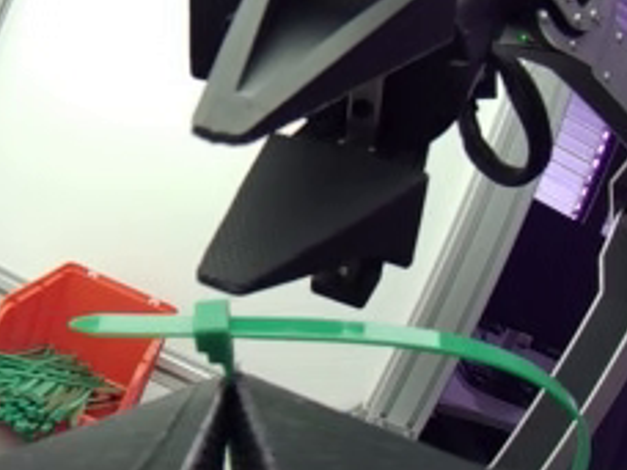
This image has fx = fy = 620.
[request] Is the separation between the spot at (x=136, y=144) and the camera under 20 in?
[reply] no
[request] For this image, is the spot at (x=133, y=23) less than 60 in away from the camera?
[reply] yes
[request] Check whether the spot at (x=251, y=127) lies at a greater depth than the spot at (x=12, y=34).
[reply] no
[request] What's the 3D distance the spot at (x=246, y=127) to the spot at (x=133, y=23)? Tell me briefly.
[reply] Somewhere around 28.9 in.
